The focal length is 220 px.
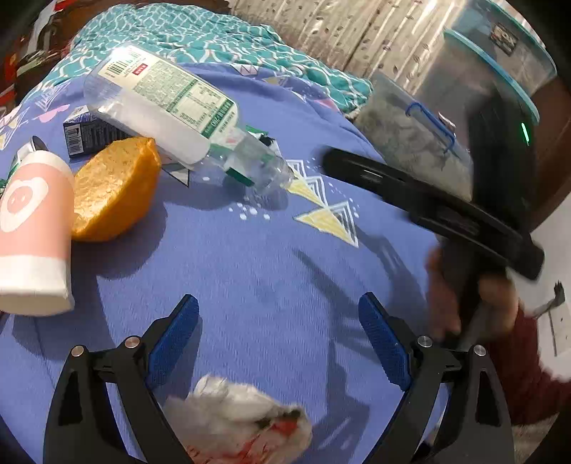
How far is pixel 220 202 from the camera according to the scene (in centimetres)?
18.2

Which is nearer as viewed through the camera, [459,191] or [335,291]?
[335,291]

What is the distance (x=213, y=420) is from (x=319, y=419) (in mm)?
76

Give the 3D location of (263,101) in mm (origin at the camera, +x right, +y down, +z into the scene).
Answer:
(-32, -266, 360)

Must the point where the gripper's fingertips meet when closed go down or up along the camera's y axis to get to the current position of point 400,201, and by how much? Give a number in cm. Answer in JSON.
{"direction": "up", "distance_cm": 5.5}

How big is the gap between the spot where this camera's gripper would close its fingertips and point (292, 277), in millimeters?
40

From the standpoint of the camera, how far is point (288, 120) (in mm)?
343

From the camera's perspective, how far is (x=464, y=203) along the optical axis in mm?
77

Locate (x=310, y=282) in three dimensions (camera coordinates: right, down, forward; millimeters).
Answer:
(24, 34, 174)

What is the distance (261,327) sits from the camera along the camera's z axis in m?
0.14

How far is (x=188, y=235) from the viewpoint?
15.3 cm

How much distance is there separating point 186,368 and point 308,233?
6.00 inches

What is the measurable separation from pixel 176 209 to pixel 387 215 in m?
0.28

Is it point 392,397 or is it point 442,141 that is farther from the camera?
point 442,141

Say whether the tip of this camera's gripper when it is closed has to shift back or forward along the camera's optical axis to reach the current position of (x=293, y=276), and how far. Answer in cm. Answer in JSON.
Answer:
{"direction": "forward", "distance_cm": 4.0}

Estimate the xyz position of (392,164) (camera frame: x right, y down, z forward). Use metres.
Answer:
(0.320, -0.217, 0.544)

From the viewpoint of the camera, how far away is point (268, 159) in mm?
171

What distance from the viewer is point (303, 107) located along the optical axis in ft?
1.33

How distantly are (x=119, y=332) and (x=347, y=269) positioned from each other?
19.0 centimetres

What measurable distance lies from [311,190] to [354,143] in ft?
0.76

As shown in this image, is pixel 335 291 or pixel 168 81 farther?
pixel 335 291

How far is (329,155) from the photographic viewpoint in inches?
4.87

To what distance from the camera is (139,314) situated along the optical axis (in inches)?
4.22

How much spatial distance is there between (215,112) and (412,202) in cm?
13.9

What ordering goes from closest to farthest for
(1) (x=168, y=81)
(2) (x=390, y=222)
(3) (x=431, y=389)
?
1. (3) (x=431, y=389)
2. (1) (x=168, y=81)
3. (2) (x=390, y=222)

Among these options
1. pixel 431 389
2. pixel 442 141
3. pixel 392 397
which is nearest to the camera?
pixel 431 389

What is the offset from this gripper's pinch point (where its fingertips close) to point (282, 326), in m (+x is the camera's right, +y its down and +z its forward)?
(0.002, 0.025, 0.014)
